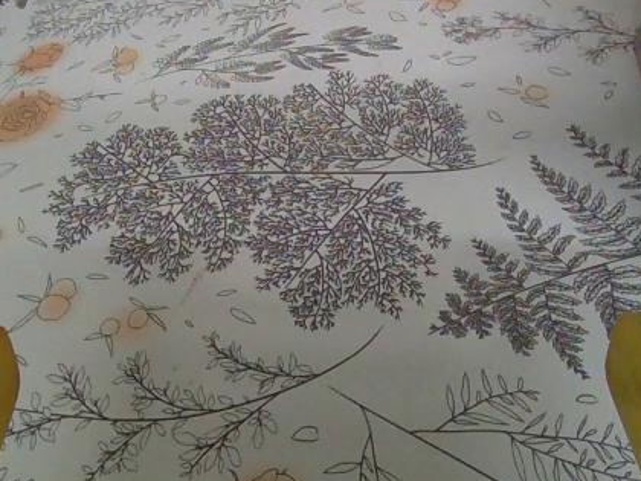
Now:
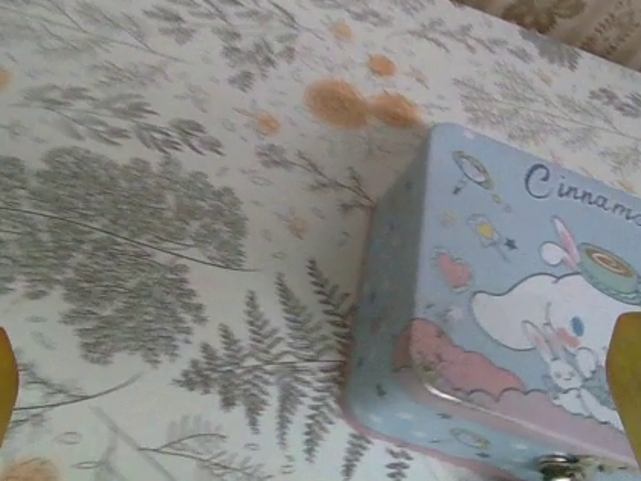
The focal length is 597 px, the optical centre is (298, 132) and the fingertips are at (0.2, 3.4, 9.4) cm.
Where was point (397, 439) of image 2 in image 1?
out of view
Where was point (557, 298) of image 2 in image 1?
out of view
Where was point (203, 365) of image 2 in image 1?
[466, 299]
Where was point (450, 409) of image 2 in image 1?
out of view
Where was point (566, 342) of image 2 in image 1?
out of view
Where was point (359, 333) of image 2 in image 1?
out of view
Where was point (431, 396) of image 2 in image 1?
out of view
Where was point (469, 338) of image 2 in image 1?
out of view
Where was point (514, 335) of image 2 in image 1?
out of view
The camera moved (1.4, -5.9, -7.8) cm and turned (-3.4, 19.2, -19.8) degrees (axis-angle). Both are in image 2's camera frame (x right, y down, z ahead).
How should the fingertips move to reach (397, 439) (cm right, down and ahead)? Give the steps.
Match in image 1: out of view, so can't triangulate
Estimated depth: about 25.5 cm
Right of the camera = (x - centre x) * depth / focal length = (397 - 298) * 25.5 / 597 = 4.2 cm
Down from the camera = (y - centre y) * depth / focal length = (439 - 132) * 25.5 / 597 = 13.1 cm
Offset = (right, down, depth) - fingertips = (4.2, 13.1, 25.5) - (0.2, 3.4, 9.4) = (4.0, 9.7, 16.1) cm
Between the fingers? no
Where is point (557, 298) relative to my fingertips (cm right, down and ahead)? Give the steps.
Match in image 1: out of view, so can't triangulate
Estimated depth: about 24.3 cm
Right of the camera: about 10.7 cm
Down from the camera: about 6.8 cm
Offset = (right, down, depth) - fingertips = (10.7, 6.8, 24.3) - (0.2, 3.4, 9.4) = (10.5, 3.4, 14.9) cm
Between the fingers? no
